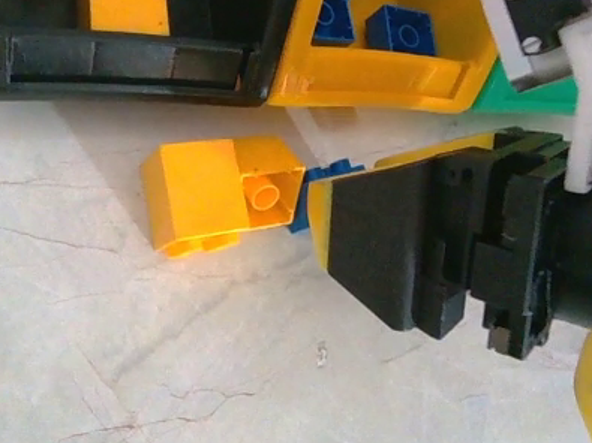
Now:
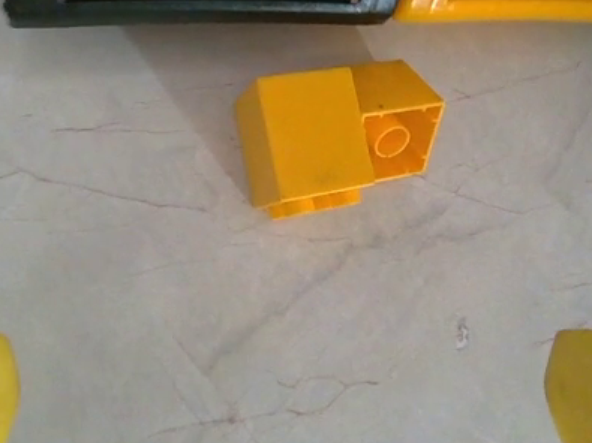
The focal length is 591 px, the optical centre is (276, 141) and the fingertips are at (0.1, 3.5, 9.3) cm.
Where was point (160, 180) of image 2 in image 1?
[78, 226]
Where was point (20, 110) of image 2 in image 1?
out of view
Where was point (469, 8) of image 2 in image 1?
[324, 97]
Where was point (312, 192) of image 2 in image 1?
[201, 233]
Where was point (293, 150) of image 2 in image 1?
[186, 201]
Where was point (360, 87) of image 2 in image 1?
[239, 154]
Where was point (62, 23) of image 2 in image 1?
[7, 97]
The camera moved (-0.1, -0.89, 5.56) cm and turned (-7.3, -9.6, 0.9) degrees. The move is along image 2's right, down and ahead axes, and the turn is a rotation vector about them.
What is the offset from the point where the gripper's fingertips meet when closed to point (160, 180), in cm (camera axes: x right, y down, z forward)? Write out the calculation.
Match in image 1: (78, 226)
Lens distortion: small
With the camera's turn undone = (78, 226) rotated by (7.3, 9.6, -0.9) degrees = (185, 150)
Disparity in y = 150 - 180 = -30 px
Pixels from centre = 150 - 141 = 9 px
Depth = (focal length · move down - pixels from centre · move ahead) / disparity = (591 · (-0.89) - 9 · 5.56) / (-30) = (-525.99 - 50.04) / (-30) = -576.03 / (-30) = 19.2 cm
Right of the camera = (x - centre x) · depth / focal length = (160 - 276) · 19.2 / 591 = -3.8 cm
Down from the camera = (y - centre y) · depth / focal length = (180 - 141) · 19.2 / 591 = 1.3 cm
Offset = (right, down, depth) - fingertips = (-3.8, 1.3, 19.2) - (0.1, 3.5, 9.3) = (-3.9, -2.2, 9.9) cm
Would closing now pinch that exact spot? no
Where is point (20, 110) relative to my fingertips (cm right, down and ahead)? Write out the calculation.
Match in image 1: out of view, so can't triangulate
Depth ≈ 18.6 cm
Right of the camera = (x - centre x) · depth / focal length = (20 - 276) · 18.6 / 591 = -8.1 cm
Down from the camera = (y - centre y) · depth / focal length = (110 - 141) · 18.6 / 591 = -1.0 cm
Offset = (right, down, depth) - fingertips = (-8.1, -1.0, 18.6) - (0.1, 3.5, 9.3) = (-8.2, -4.5, 9.3) cm
Would closing now pinch that exact spot? no
